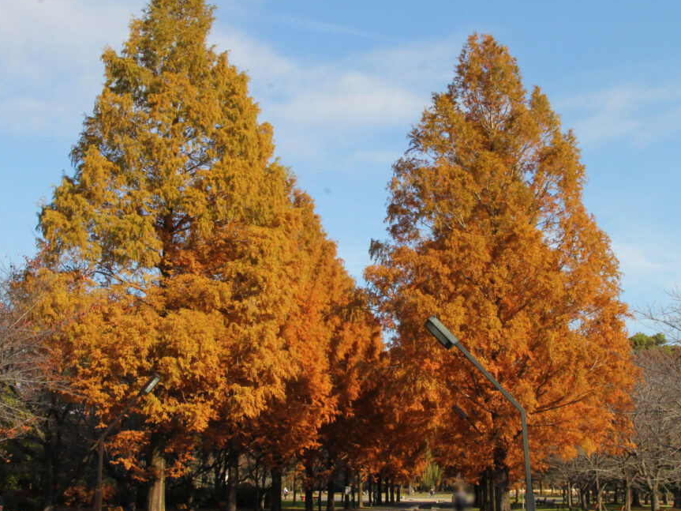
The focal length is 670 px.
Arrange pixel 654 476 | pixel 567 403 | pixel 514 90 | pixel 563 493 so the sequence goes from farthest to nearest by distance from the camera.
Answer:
pixel 563 493 > pixel 654 476 > pixel 514 90 > pixel 567 403

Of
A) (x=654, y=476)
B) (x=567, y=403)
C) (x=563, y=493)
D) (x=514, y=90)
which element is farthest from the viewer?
(x=563, y=493)

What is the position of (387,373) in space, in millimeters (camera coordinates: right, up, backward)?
(1394, -3542, -20017)

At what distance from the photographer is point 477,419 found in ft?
62.0

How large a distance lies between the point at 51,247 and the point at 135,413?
10.8 m

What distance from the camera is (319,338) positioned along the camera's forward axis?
24864 mm

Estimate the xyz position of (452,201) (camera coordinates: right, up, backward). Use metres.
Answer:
(3.39, 1.65, -20.23)

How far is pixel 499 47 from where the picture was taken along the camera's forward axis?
71.0 ft

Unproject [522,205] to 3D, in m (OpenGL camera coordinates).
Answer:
(5.40, 1.47, -19.80)

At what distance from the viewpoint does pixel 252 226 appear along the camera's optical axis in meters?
19.4

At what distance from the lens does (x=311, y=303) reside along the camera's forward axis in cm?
2563

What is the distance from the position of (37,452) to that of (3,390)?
1033cm

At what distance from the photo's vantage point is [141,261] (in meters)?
18.3

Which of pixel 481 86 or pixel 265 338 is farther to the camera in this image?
pixel 481 86

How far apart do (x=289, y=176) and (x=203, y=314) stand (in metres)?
13.4

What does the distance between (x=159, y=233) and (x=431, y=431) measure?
32.6 ft

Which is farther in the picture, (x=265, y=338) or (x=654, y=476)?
(x=654, y=476)

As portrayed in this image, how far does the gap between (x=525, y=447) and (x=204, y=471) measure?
1265 inches

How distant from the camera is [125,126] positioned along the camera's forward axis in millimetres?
19116

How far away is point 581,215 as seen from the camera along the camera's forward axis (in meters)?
19.0

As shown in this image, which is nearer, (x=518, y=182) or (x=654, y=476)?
(x=518, y=182)

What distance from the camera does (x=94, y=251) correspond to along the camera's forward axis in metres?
17.9

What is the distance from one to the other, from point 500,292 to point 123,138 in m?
11.4
